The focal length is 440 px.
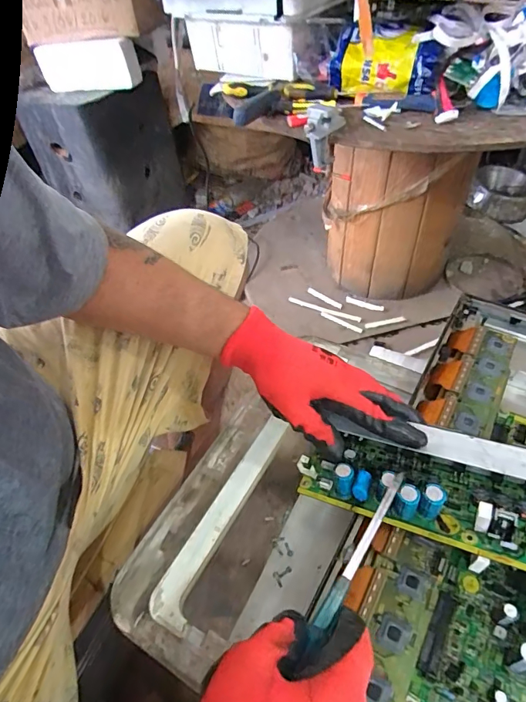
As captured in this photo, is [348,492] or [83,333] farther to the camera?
[83,333]

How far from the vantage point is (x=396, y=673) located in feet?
1.046

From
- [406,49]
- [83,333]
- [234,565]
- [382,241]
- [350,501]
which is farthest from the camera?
[382,241]

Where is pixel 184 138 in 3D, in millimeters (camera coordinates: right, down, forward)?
(-266, -723, 1482)

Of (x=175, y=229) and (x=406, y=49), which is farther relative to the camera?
(x=406, y=49)

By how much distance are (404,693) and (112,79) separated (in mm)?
1282

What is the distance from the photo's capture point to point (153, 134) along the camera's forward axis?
1236mm

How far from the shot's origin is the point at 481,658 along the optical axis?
0.327 metres

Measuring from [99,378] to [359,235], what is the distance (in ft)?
2.328

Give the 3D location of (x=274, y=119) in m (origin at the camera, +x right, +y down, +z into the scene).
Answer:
(0.017, -0.348, 0.653)

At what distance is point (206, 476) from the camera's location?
47.9 cm

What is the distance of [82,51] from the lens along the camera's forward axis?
105.9 centimetres

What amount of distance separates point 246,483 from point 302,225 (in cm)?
96.9

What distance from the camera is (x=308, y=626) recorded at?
26.9 cm

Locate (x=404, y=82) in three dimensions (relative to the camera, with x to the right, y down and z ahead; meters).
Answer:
(0.205, -0.390, 0.632)

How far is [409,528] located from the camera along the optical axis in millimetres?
372

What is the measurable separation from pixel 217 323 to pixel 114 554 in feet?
1.027

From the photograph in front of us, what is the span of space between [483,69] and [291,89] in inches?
10.64

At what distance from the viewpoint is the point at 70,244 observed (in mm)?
346

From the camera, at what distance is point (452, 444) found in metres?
0.381

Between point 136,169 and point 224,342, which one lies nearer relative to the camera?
point 224,342

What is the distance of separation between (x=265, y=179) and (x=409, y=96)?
35.74 inches

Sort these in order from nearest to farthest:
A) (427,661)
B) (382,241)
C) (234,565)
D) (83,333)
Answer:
(427,661)
(83,333)
(234,565)
(382,241)
